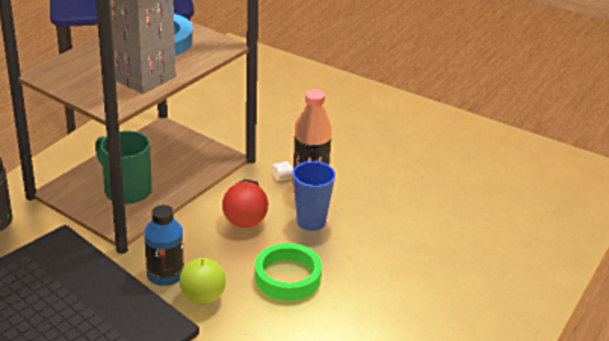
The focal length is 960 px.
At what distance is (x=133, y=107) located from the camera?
1.350 metres

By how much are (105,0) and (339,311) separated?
536 millimetres

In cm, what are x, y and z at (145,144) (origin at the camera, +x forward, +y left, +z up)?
(152.4, 25.4, 4.2)

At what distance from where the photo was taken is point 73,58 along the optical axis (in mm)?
1461

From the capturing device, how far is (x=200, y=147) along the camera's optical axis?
1.661m

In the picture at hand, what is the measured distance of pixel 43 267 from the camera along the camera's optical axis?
1385 mm

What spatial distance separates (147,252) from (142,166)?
0.607 feet

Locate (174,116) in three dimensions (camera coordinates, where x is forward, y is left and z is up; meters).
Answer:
(1.753, 0.240, 0.099)

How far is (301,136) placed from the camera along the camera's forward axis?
149.7 centimetres

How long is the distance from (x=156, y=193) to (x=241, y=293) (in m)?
0.264

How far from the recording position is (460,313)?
4.478ft

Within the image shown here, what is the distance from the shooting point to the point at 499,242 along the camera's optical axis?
4.913 ft

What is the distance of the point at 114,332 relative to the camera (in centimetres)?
128.5

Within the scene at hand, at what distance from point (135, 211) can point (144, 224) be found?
0.035 metres

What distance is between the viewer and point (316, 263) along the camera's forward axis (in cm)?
140.1

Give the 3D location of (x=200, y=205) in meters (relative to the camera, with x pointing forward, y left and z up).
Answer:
(1.539, 0.168, -0.057)
